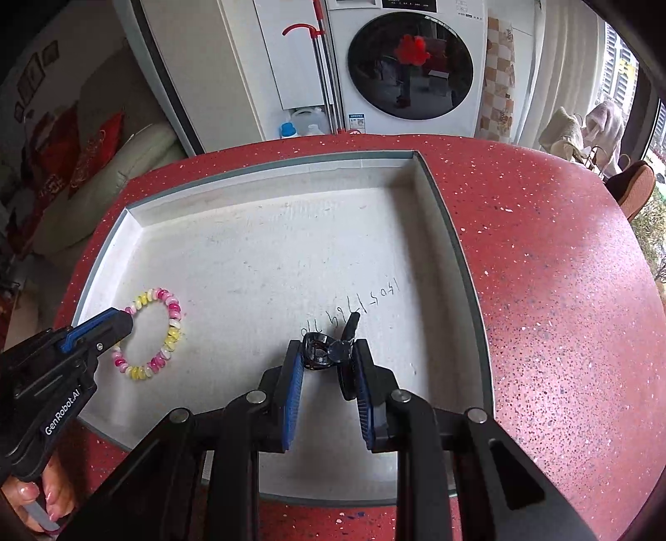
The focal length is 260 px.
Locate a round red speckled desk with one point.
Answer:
[562, 291]

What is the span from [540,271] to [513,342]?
67 millimetres

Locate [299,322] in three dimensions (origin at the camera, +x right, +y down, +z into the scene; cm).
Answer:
(-1.6, 2.3, 14.8)

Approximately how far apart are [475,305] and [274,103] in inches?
43.60

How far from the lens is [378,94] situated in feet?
2.65

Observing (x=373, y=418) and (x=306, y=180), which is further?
(x=306, y=180)

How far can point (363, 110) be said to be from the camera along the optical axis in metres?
0.88

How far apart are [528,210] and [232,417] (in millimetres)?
257

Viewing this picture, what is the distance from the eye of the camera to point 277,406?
0.07m

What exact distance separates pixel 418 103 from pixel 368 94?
0.21 m

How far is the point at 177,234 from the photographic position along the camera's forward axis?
211 mm

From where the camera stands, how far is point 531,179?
189 mm

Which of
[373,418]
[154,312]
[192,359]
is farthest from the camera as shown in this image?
[154,312]

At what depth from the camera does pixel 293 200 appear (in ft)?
0.67

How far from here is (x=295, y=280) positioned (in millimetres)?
163

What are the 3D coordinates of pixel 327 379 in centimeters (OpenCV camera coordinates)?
(0.1, 5.0, 12.8)

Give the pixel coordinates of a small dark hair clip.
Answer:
(323,354)

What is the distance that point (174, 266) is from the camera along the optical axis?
0.620ft

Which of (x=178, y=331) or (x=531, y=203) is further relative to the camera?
(x=531, y=203)
